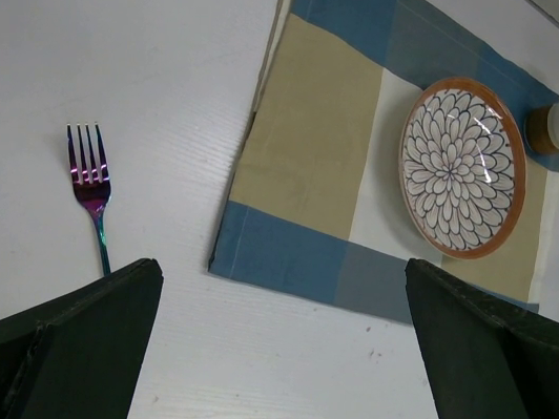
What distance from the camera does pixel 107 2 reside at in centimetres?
33.8

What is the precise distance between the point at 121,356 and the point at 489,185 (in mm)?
495

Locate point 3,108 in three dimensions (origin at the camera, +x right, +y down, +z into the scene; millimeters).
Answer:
(-198, -72, 305)

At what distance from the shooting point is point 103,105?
0.332 metres

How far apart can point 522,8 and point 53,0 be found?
577mm

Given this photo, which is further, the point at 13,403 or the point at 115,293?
the point at 115,293

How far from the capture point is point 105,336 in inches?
4.29

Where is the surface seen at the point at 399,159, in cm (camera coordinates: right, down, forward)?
(12.6, -5.3, 42.7)

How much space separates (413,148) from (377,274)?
146 millimetres

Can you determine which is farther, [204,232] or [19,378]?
[204,232]

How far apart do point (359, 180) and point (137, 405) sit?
29.1 cm

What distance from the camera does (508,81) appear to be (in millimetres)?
538

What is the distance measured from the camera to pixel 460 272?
0.483 meters

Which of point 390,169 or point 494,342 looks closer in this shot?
point 494,342

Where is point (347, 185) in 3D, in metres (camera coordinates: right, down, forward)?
(0.070, -0.024, 0.419)

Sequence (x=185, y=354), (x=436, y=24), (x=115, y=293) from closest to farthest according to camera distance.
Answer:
1. (x=115, y=293)
2. (x=185, y=354)
3. (x=436, y=24)

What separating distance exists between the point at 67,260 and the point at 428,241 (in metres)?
0.337

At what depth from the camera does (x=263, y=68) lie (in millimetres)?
390

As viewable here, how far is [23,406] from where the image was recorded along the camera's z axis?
0.077 metres

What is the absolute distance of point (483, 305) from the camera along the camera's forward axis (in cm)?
9.4

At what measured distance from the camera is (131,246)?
1.103 feet

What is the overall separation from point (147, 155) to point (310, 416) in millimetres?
290

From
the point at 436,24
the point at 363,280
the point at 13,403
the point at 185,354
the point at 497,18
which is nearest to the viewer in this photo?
the point at 13,403
